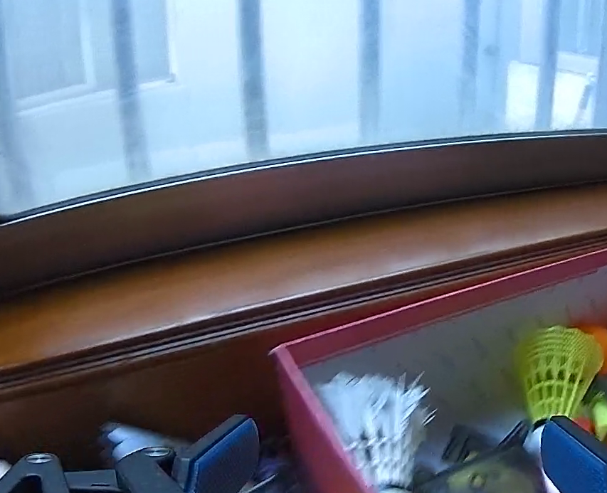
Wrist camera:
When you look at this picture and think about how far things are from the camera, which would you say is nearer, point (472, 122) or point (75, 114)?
point (75, 114)
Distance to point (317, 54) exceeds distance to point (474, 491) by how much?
approx. 279 millimetres
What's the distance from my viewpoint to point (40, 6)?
approx. 398 millimetres
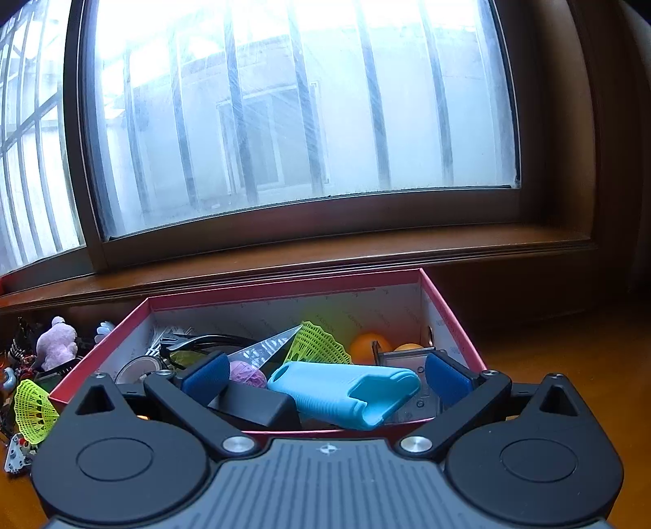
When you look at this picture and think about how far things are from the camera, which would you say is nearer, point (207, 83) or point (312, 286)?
point (312, 286)
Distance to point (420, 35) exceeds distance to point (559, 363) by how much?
approx. 145 millimetres
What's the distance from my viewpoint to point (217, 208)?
approx. 524 millimetres
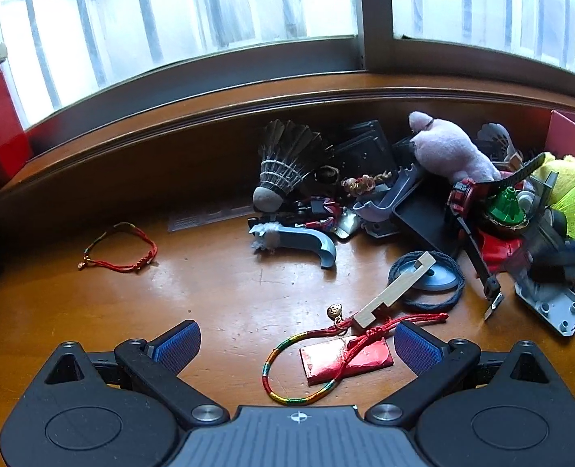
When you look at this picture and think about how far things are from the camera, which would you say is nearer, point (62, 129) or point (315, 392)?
point (315, 392)
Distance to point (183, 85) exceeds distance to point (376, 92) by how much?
approx. 89 millimetres
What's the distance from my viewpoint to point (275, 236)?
approx. 251 millimetres
